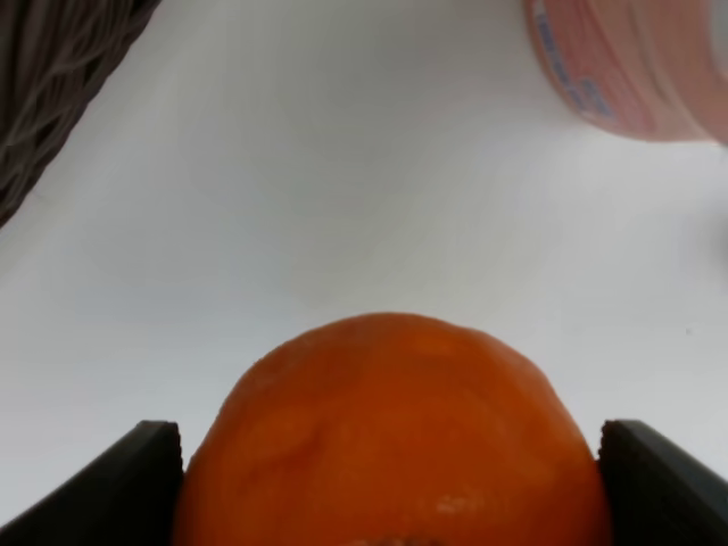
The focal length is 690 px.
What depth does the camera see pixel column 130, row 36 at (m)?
Depth: 0.173m.

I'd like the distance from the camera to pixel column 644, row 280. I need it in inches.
Roughly 7.7in from the viewpoint.

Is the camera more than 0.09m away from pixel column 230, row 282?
yes

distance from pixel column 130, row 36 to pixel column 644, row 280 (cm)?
I'd say 15.1cm.

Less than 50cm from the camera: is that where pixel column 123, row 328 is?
yes

